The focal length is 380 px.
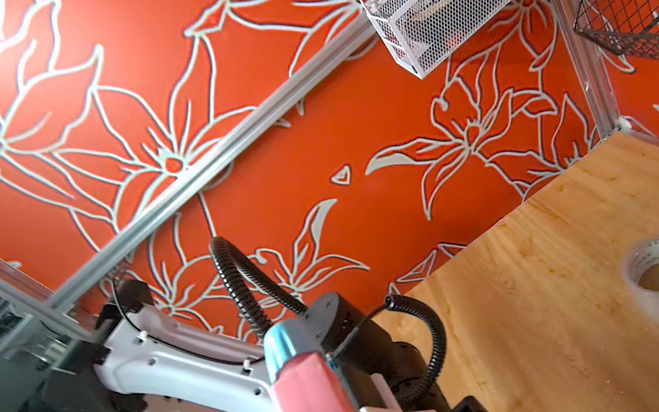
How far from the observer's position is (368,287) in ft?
2.733

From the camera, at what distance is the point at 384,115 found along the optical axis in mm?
693

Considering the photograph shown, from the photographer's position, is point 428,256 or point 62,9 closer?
point 62,9

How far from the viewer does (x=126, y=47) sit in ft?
2.105

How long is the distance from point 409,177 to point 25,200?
0.647m

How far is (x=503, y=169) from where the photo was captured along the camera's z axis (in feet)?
2.435

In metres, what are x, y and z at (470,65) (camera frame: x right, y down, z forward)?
(0.256, -0.233, 0.665)

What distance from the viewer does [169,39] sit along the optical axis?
0.639 meters

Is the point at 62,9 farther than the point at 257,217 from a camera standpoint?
No

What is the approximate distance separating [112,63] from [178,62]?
9.0 cm

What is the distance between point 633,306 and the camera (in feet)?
1.420

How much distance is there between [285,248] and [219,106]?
0.269m

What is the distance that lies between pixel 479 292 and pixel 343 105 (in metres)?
0.389

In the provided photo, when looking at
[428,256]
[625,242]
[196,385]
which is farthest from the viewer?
[428,256]

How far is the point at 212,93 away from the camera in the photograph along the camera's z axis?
66.8 cm

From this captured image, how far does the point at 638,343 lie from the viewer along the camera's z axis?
15.74 inches

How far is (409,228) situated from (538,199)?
0.860 feet

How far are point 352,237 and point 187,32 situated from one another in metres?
0.421

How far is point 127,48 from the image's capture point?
642 millimetres

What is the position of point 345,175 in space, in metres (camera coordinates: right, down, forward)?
(0.036, -0.052, 0.732)

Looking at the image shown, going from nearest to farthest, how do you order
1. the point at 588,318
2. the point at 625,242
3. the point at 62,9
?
the point at 588,318 < the point at 625,242 < the point at 62,9

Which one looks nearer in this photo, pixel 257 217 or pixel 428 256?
pixel 257 217

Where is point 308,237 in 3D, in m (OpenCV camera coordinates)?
(-0.034, 0.060, 0.779)
